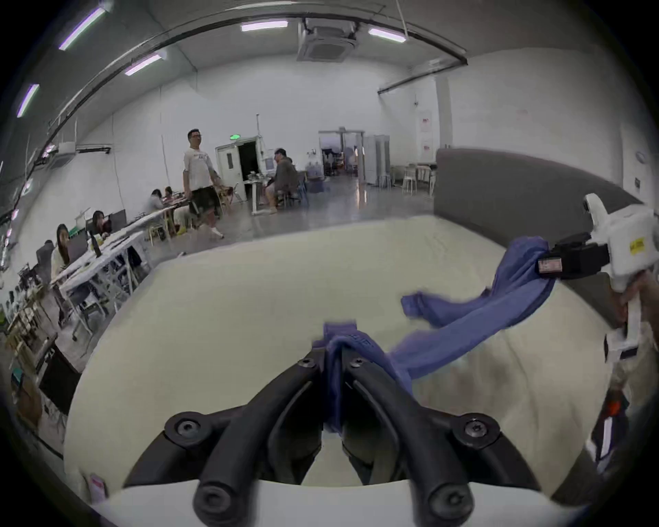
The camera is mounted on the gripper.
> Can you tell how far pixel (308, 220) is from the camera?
Approx. 11.2 ft.
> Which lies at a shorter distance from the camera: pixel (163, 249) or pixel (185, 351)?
Pixel (185, 351).
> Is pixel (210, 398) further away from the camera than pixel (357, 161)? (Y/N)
N.
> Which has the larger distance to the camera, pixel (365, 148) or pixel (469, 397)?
Pixel (365, 148).
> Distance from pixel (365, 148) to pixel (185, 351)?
Approx. 24.4 ft.
